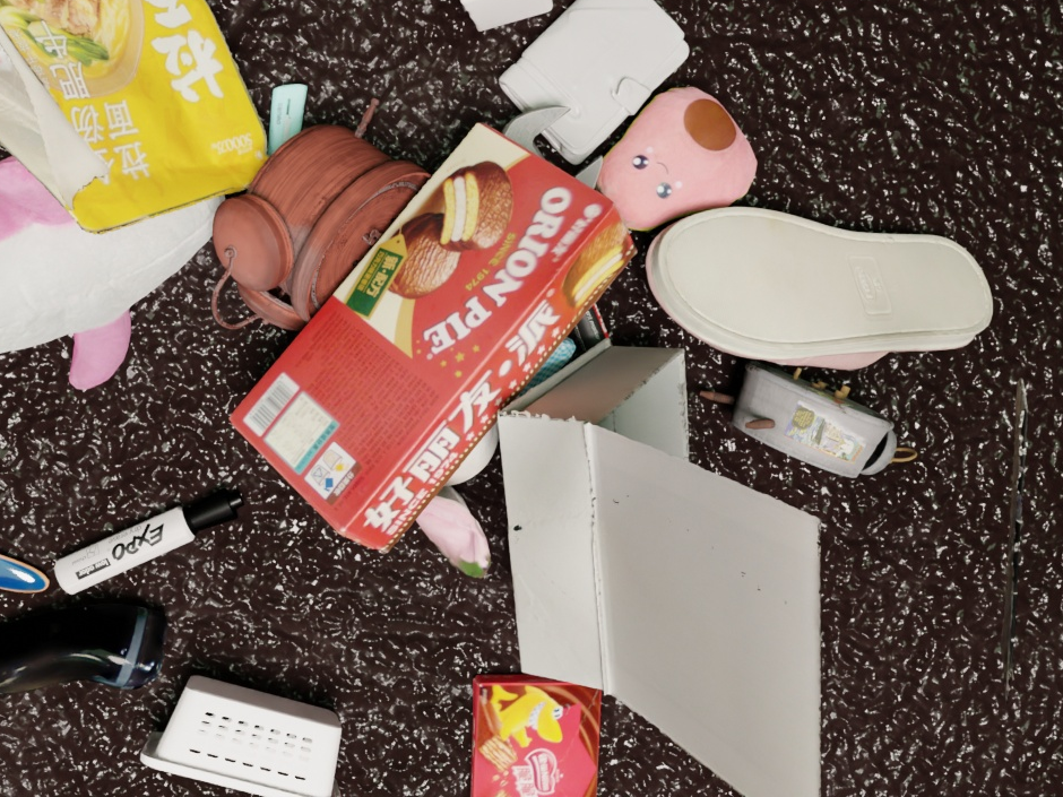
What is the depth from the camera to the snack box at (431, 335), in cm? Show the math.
Edges: (569, 175), (301, 495)
Actual size across the line of sight ≈ 24.5 cm
Size in the image = √((569 − 301)² + (495 − 175)²) = 417 px
Focal length ≈ 1040 px
Depth = focal length × actual size / size in the image = 1040 × 24.5 / 417 = 61.1 cm
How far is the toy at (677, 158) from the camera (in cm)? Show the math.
Edges: (616, 209), (734, 120)
Actual size across the line of sight ≈ 10.0 cm
Size in the image = √((734 − 616)² + (209 − 120)²) = 148 px
Depth = focal length × actual size / size in the image = 1040 × 10.0 / 148 = 70.3 cm
